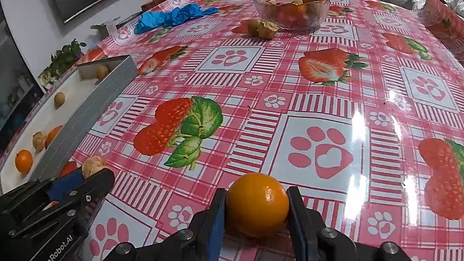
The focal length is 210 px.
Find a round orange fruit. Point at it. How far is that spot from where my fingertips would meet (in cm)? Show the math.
Where the fingertips would meet: pixel (257, 199), depth ≈ 12.9 cm
Round orange fruit: pixel (258, 203), depth ≈ 9.7 cm
Ahead = object depth - fingertip depth = 9.7 - 12.9 = -3.2 cm
Right of the fingertips ≈ 0.0 cm
Down from the fingertips ≈ -0.7 cm
Total distance = √(ahead² + right² + down²) = √((-3.2)² + 0.0² + (-0.7)²) = 3.3 cm
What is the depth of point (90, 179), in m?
0.126
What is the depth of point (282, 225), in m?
0.101
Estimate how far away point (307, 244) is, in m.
0.070
